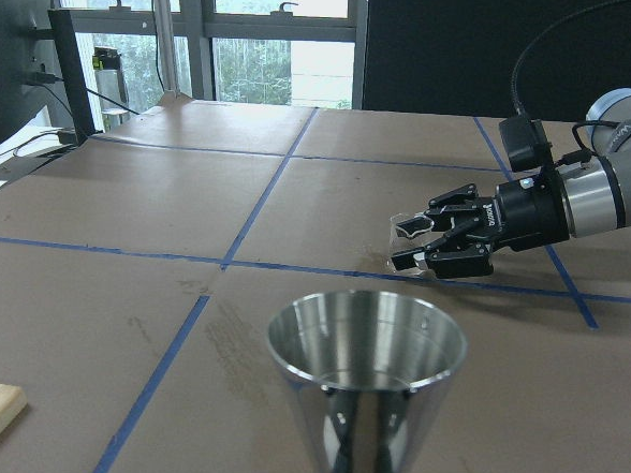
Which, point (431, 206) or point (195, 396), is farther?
point (431, 206)

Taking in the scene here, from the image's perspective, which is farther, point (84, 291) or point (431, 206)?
point (431, 206)

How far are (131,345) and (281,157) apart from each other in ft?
1.81

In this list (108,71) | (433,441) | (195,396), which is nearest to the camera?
(433,441)

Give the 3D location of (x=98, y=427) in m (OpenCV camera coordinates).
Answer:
(-0.163, 0.144, 0.374)

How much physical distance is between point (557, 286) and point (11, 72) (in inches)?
37.07

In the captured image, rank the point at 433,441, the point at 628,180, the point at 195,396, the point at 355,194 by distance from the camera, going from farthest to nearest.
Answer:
the point at 355,194 > the point at 628,180 > the point at 195,396 > the point at 433,441

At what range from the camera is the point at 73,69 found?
3.321 feet

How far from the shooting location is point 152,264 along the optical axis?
1.913ft

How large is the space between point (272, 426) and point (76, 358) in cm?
19.1

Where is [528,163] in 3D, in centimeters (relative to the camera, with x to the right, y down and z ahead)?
(19.8, -6.8, 46.3)

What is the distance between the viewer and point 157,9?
1191 mm

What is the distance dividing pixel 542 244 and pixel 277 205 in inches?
14.79

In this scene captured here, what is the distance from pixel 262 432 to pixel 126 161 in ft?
2.17

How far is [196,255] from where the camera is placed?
1.979 feet

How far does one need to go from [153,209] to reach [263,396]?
402 millimetres

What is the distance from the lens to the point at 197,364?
0.44m

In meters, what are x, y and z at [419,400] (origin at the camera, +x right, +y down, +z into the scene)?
(0.045, 0.071, 0.215)

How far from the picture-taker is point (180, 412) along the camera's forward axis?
15.30 inches

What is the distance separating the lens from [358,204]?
750mm

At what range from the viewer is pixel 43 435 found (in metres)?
0.36

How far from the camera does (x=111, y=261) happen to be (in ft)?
1.93

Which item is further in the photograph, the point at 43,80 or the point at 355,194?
the point at 43,80
